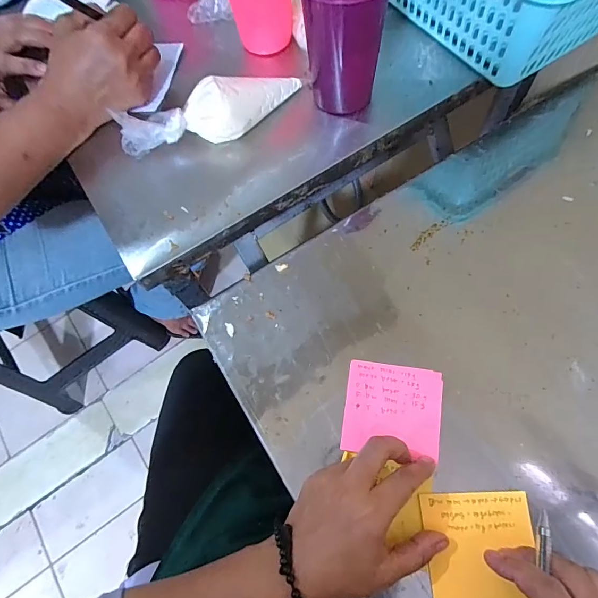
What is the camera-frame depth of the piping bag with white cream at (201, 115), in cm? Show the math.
Opposite edges: (120, 130), (303, 85)
True span across the view ≈ 18.6 cm
Apparent span = √((303 - 120)² + (130 - 85)²) = 188 px
Focal length ≈ 390 px
Distance = focal length · true span / apparent span = 390 · 18.6 / 188 = 38.6 cm
